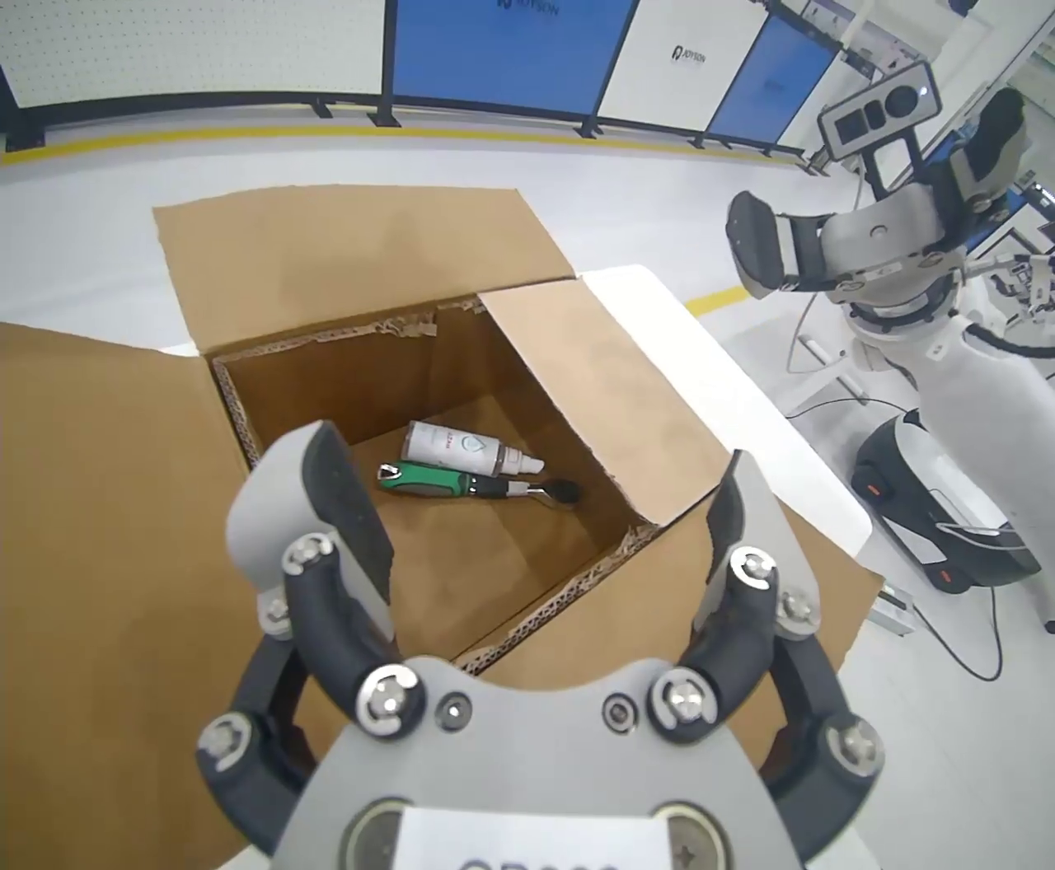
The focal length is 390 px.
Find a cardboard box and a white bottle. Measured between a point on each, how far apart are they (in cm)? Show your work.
Cardboard box: pixel (372, 309), depth: about 27.6 cm
White bottle: pixel (433, 445), depth: about 37.3 cm
Difference in the image plane: about 10.0 cm
Depth difference = 37.3 - 27.6 = 9.7 cm
Straight-line distance = sqrt(difference in the image plane^2 + depth difference^2) = sqrt(10.0^2 + 9.7^2) = 13.9 cm
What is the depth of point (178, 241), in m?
0.239
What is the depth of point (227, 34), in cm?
150.0
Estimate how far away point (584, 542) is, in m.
0.406
